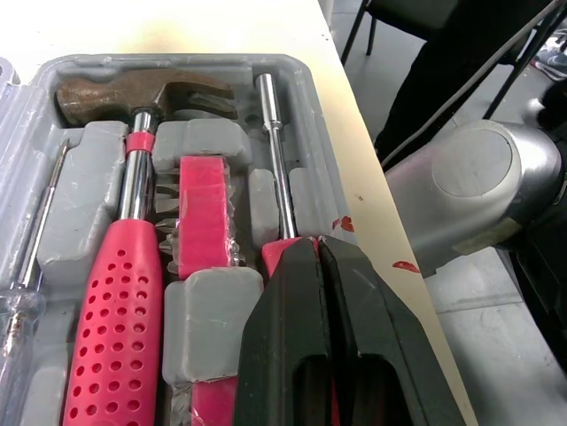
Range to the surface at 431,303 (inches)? 4.6 in.
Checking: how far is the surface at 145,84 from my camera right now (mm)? 138 mm.
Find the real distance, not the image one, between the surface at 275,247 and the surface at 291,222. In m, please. 0.013 m.
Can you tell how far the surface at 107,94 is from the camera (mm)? 136 mm.
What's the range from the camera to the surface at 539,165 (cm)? 23.4 cm.
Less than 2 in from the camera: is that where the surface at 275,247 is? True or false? False.
